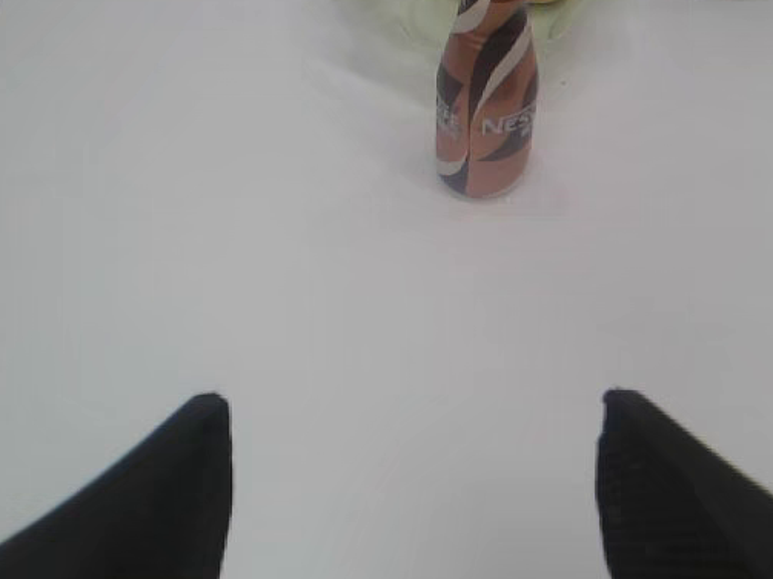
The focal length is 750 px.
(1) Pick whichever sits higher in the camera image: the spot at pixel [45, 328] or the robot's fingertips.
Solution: The spot at pixel [45, 328] is higher in the camera image.
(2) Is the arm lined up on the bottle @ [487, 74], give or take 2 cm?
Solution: Nope
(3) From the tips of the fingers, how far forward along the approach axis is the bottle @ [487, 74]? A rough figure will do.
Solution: 30 cm from the fingertips.
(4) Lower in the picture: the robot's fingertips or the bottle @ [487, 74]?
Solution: The robot's fingertips are lower in the picture.
